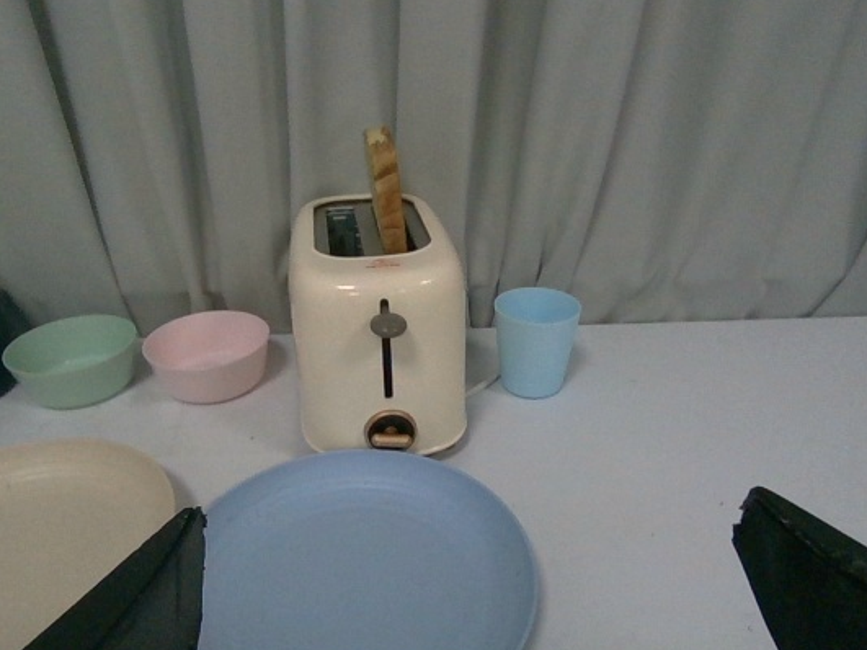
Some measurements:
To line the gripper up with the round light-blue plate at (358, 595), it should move 2.9 centimeters left and 25.9 centimeters down.
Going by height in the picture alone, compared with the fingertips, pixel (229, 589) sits lower.
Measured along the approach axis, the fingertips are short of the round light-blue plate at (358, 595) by 20.4 centimeters.
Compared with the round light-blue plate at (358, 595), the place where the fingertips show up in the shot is higher.
